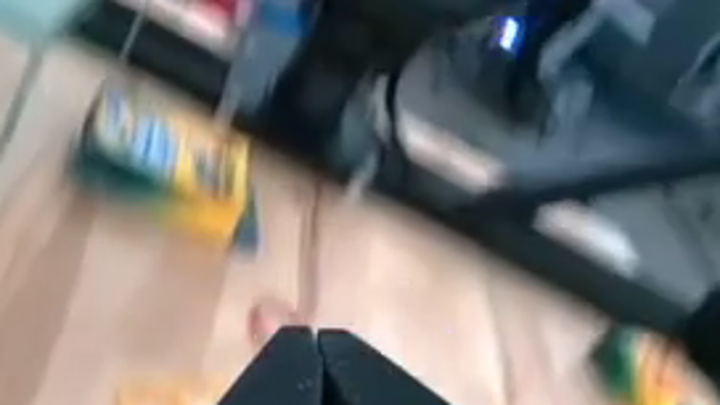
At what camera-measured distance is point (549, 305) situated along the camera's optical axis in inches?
25.82

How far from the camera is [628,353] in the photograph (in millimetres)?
606

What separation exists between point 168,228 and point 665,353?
0.376 m

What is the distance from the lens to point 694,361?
27.88 inches

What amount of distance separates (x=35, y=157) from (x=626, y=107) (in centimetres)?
295.9

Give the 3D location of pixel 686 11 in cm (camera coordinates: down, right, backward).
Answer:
(-71.1, 120.3, -341.9)

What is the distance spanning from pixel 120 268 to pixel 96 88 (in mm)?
176

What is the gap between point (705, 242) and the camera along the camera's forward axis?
3.903 m

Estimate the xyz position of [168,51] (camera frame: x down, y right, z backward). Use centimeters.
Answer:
(-10.8, -13.9, -60.6)

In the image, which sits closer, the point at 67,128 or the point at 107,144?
the point at 107,144

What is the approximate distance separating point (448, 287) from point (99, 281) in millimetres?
266

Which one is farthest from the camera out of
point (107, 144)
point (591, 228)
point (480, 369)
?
point (591, 228)

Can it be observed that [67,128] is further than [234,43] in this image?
No

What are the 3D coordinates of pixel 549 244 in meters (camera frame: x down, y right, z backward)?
(0.034, 0.145, -0.701)

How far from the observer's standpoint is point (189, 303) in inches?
16.69

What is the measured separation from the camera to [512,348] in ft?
1.879

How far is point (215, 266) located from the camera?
0.462 m

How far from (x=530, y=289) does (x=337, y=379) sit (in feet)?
1.924

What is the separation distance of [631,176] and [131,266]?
1.236 ft

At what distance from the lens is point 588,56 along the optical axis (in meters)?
3.234

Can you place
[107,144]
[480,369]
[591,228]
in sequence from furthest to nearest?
[591,228]
[480,369]
[107,144]

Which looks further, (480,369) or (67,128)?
(480,369)

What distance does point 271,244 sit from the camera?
511 millimetres
